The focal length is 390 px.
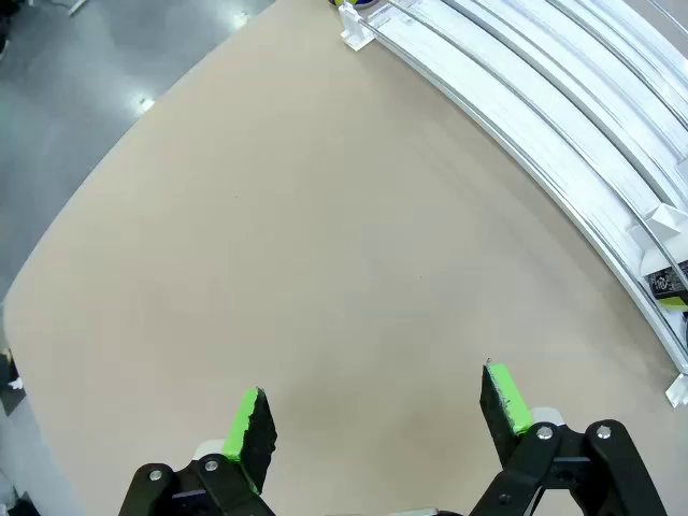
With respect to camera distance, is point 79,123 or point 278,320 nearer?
point 278,320

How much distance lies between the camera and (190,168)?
28.7cm

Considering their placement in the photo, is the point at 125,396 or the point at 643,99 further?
the point at 125,396

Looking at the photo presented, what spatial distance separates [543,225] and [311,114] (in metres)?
0.18

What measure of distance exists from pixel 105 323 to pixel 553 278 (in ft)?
1.13

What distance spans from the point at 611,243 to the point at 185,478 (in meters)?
0.26

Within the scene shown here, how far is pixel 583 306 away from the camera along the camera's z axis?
8.54 inches

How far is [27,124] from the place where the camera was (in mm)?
1663

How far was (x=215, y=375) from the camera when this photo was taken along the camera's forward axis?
261mm

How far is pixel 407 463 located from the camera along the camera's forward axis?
22.7cm

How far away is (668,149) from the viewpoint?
0.21 meters

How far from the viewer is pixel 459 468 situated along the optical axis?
220 millimetres

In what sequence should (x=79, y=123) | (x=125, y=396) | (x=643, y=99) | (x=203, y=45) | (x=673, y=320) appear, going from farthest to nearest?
(x=79, y=123)
(x=203, y=45)
(x=125, y=396)
(x=643, y=99)
(x=673, y=320)

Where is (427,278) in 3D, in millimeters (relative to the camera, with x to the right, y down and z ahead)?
(53, 10, 240)

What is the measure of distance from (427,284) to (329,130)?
127 mm

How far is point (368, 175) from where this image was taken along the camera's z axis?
0.840 ft

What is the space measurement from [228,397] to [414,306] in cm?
14.4

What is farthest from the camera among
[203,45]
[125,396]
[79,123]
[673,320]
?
[79,123]

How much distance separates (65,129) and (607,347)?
7.226ft

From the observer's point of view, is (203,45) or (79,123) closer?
(203,45)

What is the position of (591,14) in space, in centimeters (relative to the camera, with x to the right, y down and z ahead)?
(21.1, -21.0, 23.2)

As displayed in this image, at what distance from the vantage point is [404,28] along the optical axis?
0.26 meters

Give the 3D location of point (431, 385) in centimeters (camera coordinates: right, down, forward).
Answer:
(5.5, 7.7, 23.1)
